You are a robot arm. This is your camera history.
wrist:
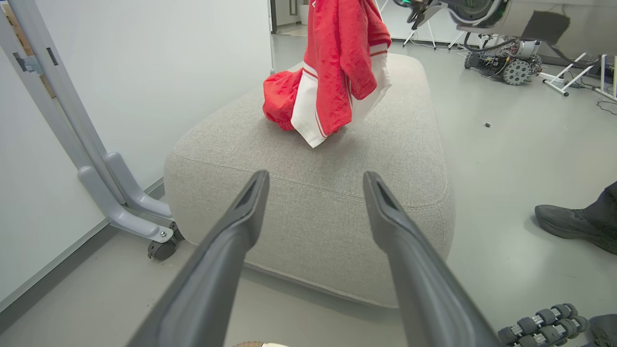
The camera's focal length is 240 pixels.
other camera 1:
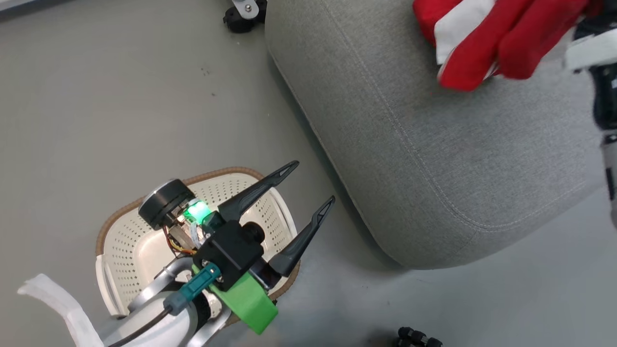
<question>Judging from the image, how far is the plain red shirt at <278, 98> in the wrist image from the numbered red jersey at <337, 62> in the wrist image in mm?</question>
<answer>154</answer>
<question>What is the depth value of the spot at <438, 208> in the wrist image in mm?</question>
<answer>347</answer>
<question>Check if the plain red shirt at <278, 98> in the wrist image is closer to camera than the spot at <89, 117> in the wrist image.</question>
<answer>Yes.</answer>
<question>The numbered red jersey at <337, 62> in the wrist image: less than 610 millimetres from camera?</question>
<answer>Yes.</answer>
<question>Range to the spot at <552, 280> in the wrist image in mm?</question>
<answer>562</answer>
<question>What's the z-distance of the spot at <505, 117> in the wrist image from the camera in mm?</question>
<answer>1388</answer>
